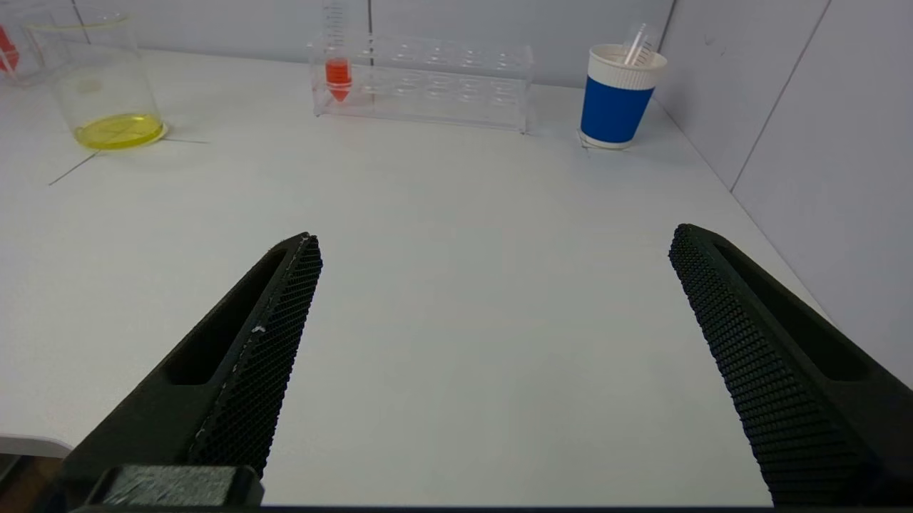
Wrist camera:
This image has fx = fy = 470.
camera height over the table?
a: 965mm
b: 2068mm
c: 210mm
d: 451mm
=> c
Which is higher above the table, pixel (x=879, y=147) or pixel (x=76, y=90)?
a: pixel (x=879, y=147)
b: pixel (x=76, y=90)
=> a
